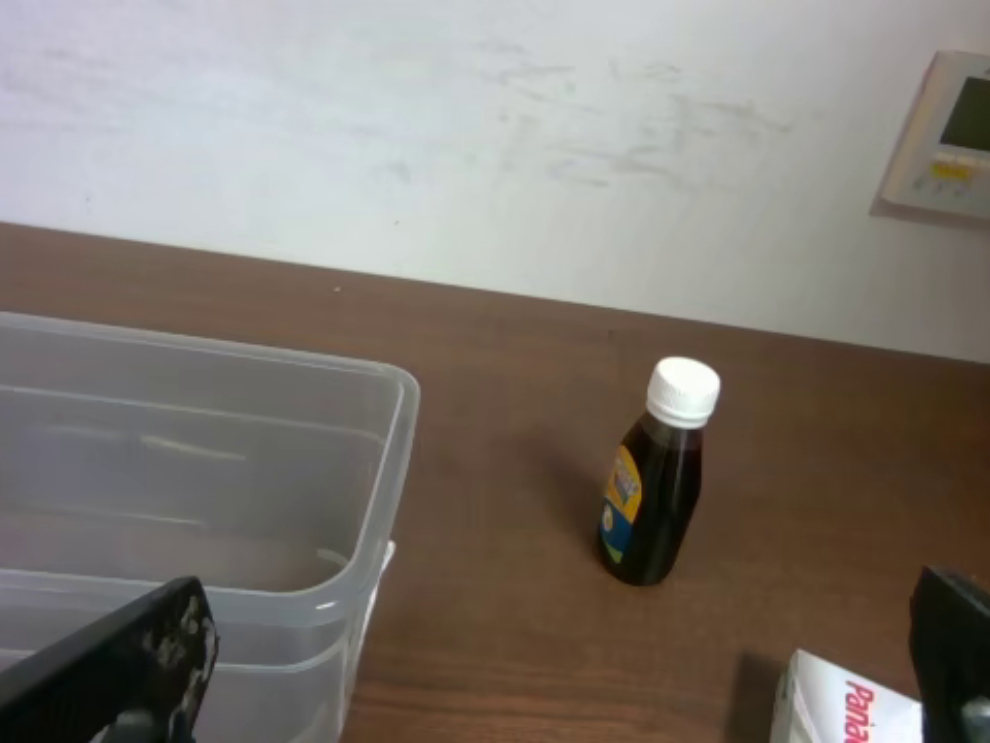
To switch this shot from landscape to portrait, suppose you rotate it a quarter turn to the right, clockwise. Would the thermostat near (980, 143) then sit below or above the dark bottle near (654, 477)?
Below.

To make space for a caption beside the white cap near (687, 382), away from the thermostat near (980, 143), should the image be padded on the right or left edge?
Left.

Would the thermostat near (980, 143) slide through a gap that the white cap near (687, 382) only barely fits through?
No.

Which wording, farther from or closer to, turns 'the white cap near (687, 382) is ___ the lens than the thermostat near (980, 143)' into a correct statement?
Closer to.

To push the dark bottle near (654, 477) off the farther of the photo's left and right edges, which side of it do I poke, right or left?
Right.

